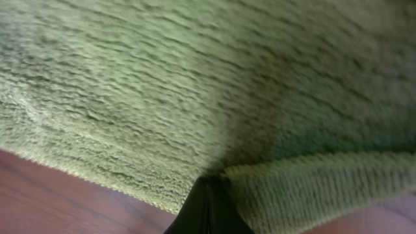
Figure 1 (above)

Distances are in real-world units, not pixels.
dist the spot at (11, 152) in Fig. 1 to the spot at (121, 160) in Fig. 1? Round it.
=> 6 cm
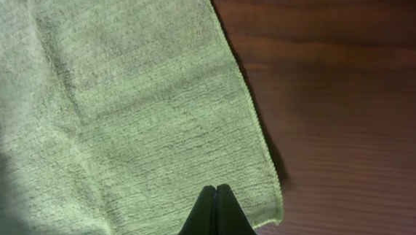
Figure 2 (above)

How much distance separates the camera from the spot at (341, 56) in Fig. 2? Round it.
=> 17 cm
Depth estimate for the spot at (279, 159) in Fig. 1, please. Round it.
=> 8 cm
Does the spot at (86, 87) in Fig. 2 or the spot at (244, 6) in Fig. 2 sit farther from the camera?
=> The spot at (86, 87) in Fig. 2
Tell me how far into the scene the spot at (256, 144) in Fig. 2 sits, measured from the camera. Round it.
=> 19 cm
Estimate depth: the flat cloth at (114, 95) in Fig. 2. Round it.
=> 21 cm
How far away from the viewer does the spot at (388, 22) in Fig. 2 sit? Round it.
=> 16 cm
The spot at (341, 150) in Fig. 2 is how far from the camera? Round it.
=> 17 cm
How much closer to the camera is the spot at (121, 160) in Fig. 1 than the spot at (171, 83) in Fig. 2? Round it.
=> 10 cm
